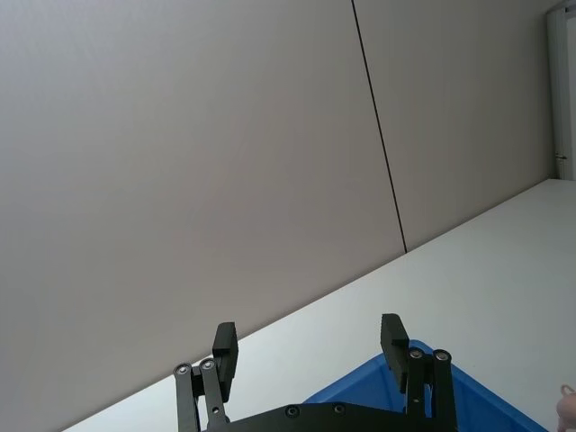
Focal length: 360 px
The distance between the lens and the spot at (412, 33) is 0.606 metres.
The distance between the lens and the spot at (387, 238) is 0.663 metres.
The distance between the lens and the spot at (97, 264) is 0.473 metres.
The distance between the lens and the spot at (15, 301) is 0.440 metres.
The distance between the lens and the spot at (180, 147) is 0.497 metres.
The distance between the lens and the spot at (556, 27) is 0.682 metres.
